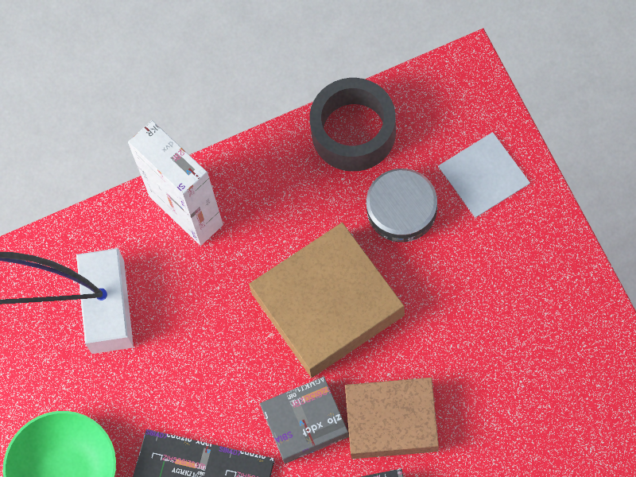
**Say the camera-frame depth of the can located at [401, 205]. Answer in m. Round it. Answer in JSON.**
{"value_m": 2.1}

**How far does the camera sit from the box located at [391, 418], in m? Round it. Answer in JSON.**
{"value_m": 2.0}

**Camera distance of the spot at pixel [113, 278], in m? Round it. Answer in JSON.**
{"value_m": 2.1}

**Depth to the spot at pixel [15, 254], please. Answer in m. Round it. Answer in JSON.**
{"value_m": 1.9}

